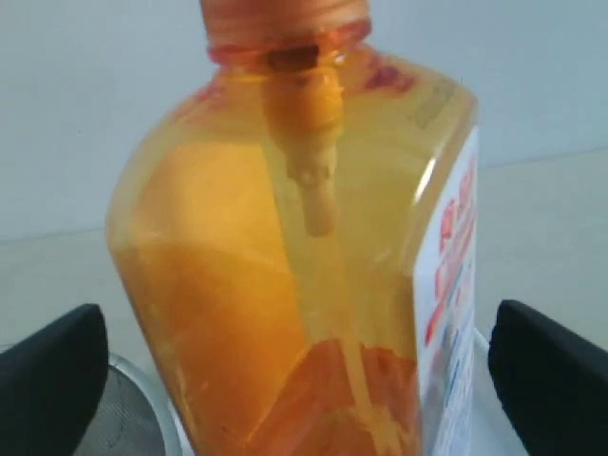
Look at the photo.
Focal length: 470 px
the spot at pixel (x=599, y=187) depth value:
44.4 cm
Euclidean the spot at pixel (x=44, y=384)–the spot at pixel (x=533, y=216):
42.5 cm
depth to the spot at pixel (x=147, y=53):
42.1 cm
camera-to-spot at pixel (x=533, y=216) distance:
42.1 cm
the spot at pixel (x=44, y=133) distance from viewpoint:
45.8 cm
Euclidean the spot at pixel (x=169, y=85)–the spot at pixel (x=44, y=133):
13.5 cm
